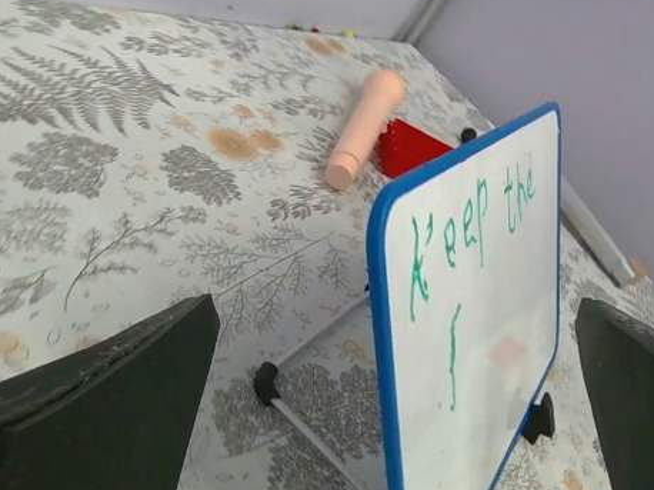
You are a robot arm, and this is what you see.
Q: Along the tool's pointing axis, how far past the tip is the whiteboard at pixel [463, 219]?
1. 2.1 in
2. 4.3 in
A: 2
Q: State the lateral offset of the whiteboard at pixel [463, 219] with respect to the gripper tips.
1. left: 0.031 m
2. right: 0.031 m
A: 2
